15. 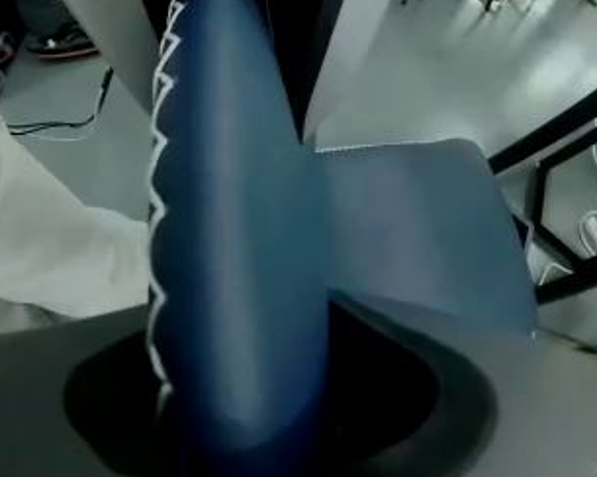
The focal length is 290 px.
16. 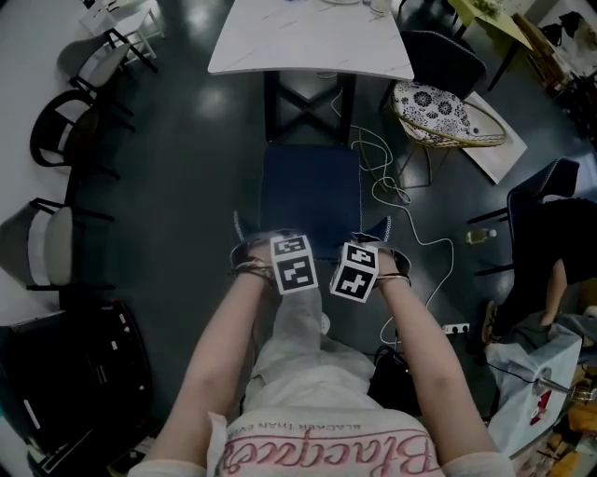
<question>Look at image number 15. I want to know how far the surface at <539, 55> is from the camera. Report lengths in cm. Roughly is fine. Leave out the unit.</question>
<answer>129</answer>
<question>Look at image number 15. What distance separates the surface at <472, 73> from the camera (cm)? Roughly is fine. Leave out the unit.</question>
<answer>120</answer>
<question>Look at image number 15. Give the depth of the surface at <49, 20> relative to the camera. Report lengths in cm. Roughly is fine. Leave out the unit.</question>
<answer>73</answer>
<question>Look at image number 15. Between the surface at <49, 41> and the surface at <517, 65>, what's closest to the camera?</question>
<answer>surface at <49, 41></answer>
